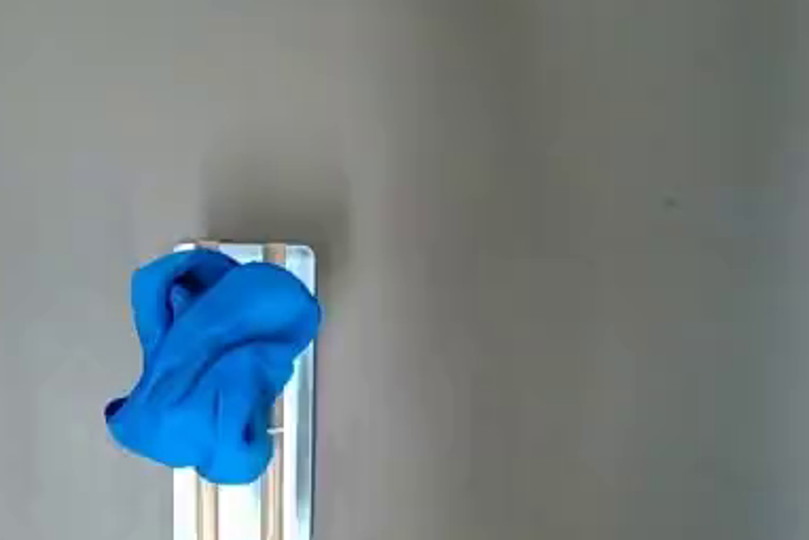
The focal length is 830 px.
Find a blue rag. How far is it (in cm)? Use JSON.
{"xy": [221, 325], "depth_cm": 46.0}
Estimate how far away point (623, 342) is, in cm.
63.5
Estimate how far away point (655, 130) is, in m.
0.62
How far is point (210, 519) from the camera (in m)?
0.52
